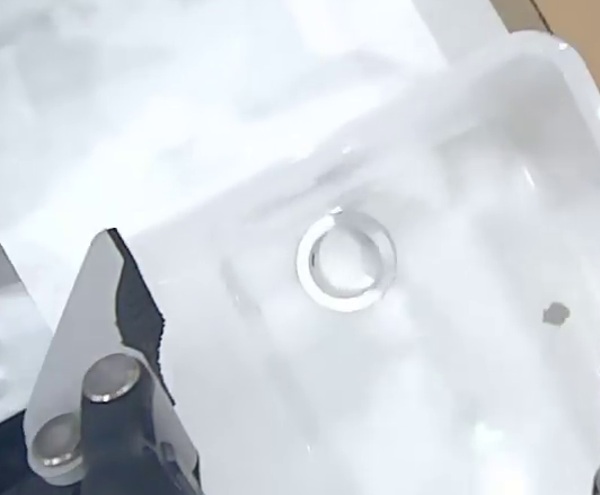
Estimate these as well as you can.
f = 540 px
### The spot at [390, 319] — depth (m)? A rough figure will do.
0.29

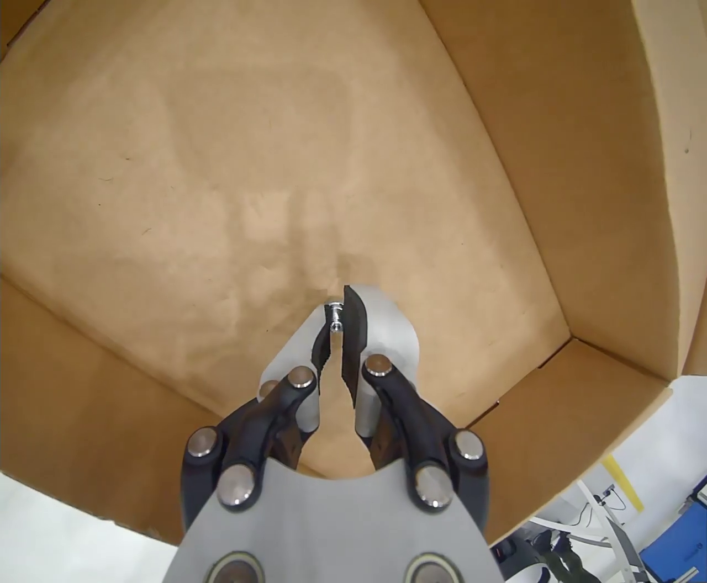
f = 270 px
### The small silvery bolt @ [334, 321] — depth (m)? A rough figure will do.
0.12

